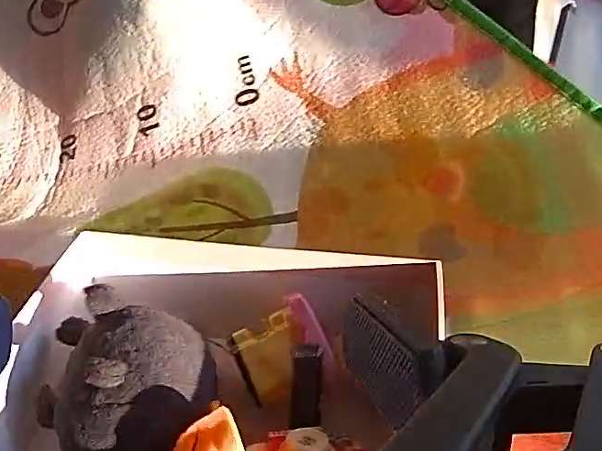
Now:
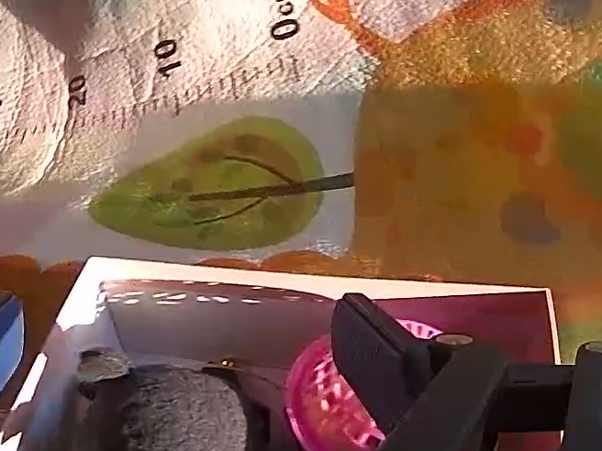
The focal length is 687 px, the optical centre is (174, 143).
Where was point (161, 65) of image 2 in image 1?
[142, 126]
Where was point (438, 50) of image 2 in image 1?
[372, 113]
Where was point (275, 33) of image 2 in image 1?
[239, 100]
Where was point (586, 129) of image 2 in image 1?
[494, 172]
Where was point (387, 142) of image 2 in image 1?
[327, 187]
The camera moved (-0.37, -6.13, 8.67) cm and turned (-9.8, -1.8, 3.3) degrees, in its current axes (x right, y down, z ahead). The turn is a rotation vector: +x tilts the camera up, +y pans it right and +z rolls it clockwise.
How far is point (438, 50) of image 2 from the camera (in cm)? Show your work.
In image 1: (372, 113)
Lens distortion: too large to triangulate
Depth by eye ≈ 42.9 cm
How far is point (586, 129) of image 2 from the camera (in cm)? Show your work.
In image 1: (494, 172)
Lens distortion: too large to triangulate
Depth by eye ≈ 35.9 cm
